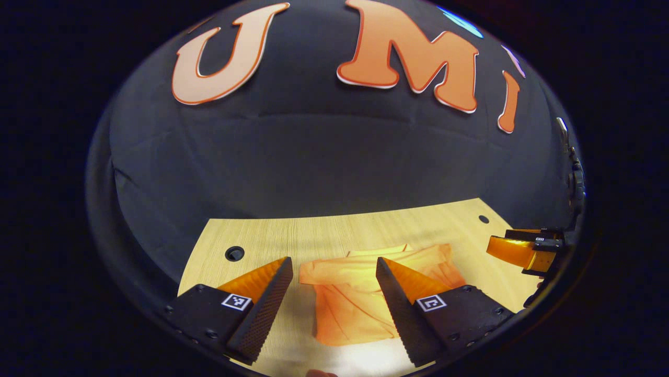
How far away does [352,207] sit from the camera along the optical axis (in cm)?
45.7

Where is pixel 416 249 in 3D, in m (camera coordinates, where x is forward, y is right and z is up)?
(0.363, 0.208, -0.163)

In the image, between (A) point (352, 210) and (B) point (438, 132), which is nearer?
(B) point (438, 132)

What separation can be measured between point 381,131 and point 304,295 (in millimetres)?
405

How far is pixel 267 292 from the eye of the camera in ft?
0.27

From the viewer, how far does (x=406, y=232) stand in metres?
0.42

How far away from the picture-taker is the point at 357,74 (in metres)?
0.23

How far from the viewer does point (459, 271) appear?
0.901ft

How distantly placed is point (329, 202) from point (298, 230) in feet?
0.39

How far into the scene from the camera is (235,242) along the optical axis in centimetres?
36.5

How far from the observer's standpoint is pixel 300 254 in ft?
1.17

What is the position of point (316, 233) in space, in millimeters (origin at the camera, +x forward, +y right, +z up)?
(417, -44, -119)

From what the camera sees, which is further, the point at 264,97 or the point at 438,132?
the point at 438,132

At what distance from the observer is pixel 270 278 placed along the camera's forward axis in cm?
10.1

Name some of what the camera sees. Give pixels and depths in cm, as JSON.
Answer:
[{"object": "shirt", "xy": [360, 293], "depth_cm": 26.0}]

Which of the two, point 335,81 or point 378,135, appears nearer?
point 335,81

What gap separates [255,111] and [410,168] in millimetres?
383

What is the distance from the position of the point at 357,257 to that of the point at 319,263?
0.281 ft
